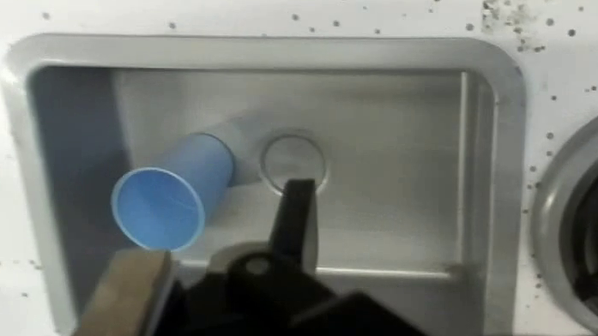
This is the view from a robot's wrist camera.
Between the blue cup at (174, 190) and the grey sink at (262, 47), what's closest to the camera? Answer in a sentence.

Looking at the blue cup at (174, 190) and the grey sink at (262, 47), the camera sits closer to the grey sink.

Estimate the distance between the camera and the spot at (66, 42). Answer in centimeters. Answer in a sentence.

The distance between the lens and the spot at (66, 42) is 30.7 centimetres.

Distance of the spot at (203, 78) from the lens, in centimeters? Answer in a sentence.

The camera's distance to the spot at (203, 78) comes out to 37.8 centimetres.

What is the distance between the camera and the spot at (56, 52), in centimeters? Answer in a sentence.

The spot at (56, 52) appears at a camera distance of 31.1 centimetres.

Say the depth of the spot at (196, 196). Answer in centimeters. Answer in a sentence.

The spot at (196, 196) has a depth from the camera of 33.2 centimetres.

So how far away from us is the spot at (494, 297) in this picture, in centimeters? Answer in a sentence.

The distance from the camera to the spot at (494, 297) is 30.6 centimetres.

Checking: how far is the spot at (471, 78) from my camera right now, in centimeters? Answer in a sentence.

The spot at (471, 78) has a depth from the camera of 32.5 centimetres.

